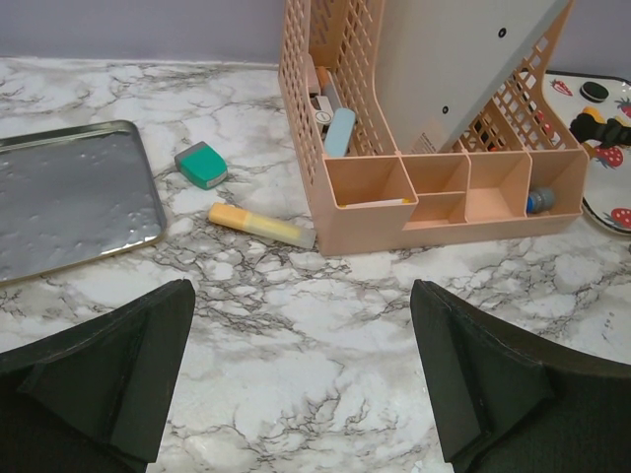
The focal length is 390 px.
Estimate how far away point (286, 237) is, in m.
0.418
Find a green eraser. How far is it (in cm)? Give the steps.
Location: (200, 163)
Edges: (186, 149), (219, 182)
Span in pixels = √((219 − 186)² + (182 − 149)²) = 47 px
Actual span ≈ 5.6 cm
Depth = focal length × actual span ÷ span in pixels = 390 × 5.6 ÷ 47 = 46.5 cm
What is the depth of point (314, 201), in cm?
43.4
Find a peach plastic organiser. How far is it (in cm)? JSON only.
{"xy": [465, 194], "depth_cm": 42.5}
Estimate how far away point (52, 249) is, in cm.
38.0
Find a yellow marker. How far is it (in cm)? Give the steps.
Location: (222, 214)
Edges: (210, 211), (313, 240)
Span in pixels = √((313 − 210)² + (240 − 211)²) = 107 px
Actual span ≈ 11.6 cm
Depth = focal length × actual span ÷ span in pixels = 390 × 11.6 ÷ 107 = 42.3 cm
